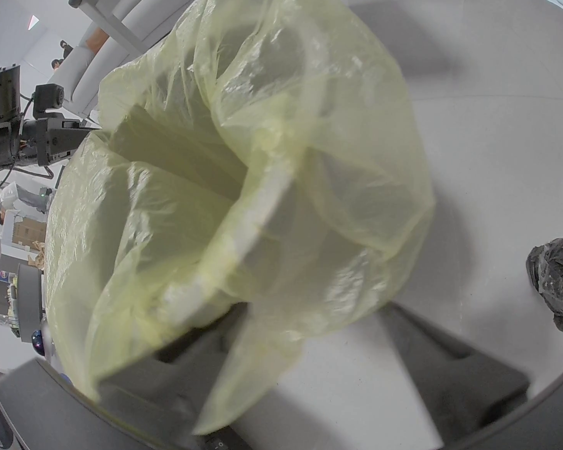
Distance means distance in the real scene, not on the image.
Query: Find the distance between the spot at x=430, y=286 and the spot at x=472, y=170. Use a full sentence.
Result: The segment joining the spot at x=430, y=286 and the spot at x=472, y=170 has a length of 7 inches.
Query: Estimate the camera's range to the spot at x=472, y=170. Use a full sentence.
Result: The camera sees the spot at x=472, y=170 at a depth of 8 inches.
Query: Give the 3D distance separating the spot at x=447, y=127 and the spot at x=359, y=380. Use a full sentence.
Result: As the crow flies, the spot at x=447, y=127 to the spot at x=359, y=380 is 16 inches.
